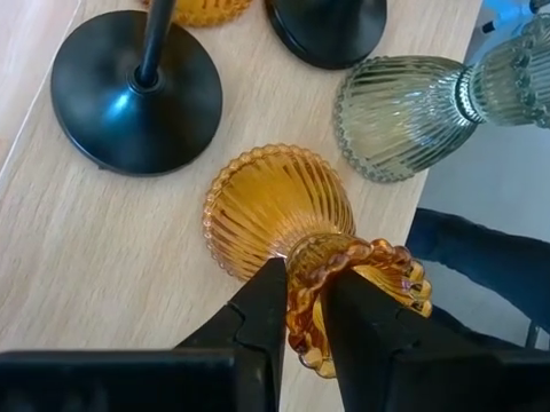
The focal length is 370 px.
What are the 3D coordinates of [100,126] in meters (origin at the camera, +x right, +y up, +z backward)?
(-0.066, 0.030, -0.140)

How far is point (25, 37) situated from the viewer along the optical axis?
10.45 inches

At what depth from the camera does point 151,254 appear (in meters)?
0.162

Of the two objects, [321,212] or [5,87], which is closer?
[321,212]

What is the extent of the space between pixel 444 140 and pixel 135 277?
15.2cm

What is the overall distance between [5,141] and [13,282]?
16.9 cm

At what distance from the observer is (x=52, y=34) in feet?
0.892

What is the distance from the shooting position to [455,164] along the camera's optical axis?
1.539m

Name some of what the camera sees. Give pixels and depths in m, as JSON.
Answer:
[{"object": "amber holder", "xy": [284, 223], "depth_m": 0.124}]

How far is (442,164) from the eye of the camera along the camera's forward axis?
59.81 inches

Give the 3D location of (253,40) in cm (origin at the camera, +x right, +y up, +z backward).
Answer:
(-1.0, 8.0, -17.8)

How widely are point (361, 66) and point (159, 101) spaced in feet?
0.356

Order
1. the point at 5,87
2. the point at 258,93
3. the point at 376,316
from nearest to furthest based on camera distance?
1. the point at 376,316
2. the point at 258,93
3. the point at 5,87

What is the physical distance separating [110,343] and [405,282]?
125 millimetres

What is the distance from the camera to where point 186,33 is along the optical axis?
15.9 cm

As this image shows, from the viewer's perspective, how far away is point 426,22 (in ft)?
0.711

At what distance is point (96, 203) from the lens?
153mm

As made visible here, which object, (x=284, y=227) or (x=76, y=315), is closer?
(x=284, y=227)
